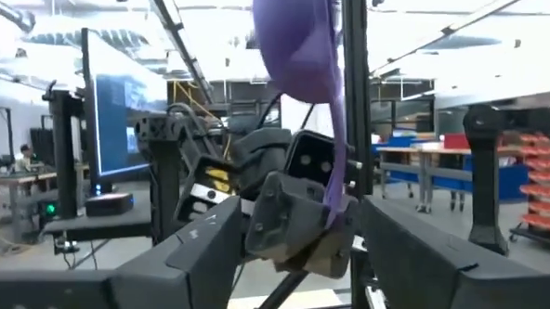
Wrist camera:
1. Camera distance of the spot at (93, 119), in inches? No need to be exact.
Around 32 inches.
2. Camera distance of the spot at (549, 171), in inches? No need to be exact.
Around 108 inches.
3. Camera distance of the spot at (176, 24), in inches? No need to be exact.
Around 119 inches.
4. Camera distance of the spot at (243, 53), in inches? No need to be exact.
Around 177 inches.
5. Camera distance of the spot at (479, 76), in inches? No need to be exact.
Around 192 inches.
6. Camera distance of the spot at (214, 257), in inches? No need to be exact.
Around 3 inches.
